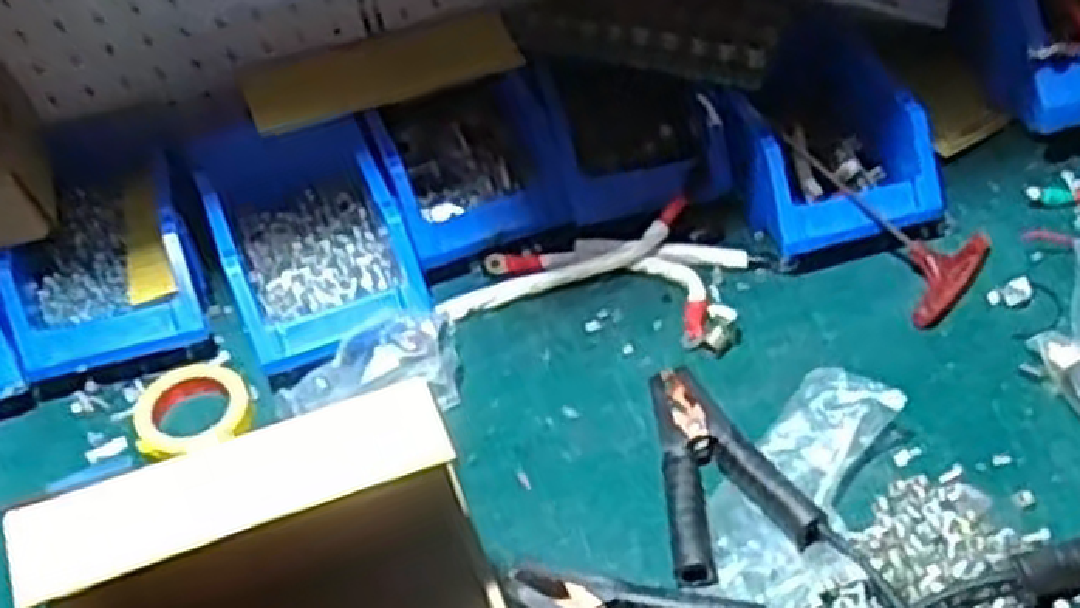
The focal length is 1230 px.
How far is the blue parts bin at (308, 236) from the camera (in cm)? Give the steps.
Opposite edges: (247, 125), (331, 356)
Real size ≈ 16.3 cm
Size in pixels = √((331 - 247)² + (356 - 125)²) = 246 px
Distance = focal length × real size / size in pixels = 1230 × 16.3 / 246 = 81.5 cm
